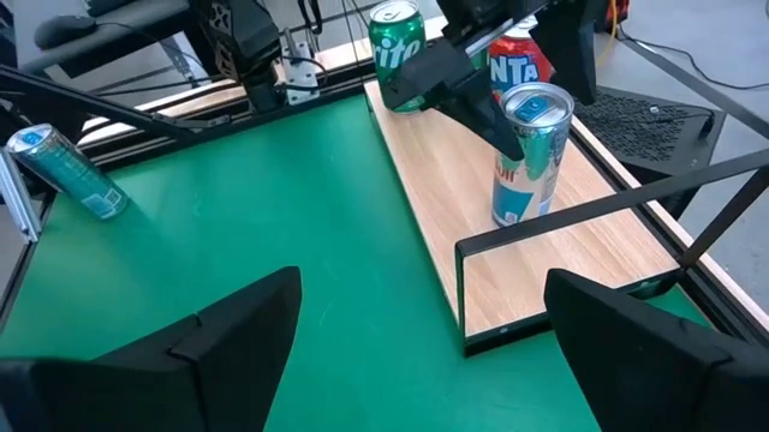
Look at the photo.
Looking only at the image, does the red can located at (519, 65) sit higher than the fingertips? yes
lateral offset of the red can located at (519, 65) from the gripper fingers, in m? right: 0.116 m
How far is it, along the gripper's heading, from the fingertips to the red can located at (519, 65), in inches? about 12.3 in
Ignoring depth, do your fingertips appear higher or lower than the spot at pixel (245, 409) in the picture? higher
